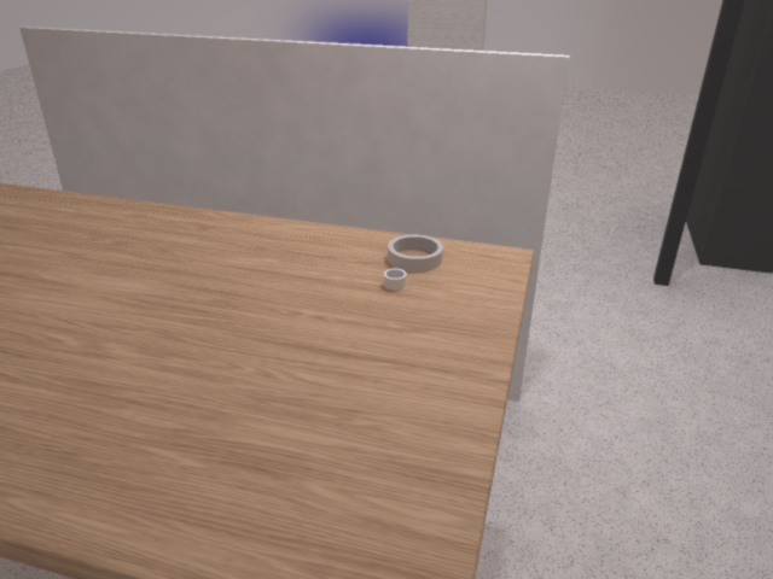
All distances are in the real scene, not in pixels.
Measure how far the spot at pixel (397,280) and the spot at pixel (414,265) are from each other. approx. 6.7 cm
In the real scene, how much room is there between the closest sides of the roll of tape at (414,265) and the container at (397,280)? approx. 3.1 cm
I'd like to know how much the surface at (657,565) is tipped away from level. approx. 0°
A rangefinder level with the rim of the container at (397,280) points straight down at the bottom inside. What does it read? approx. 1.4 cm
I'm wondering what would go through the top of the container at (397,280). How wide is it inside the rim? approx. 2.9 cm
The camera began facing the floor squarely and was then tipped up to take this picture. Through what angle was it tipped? approx. 60°
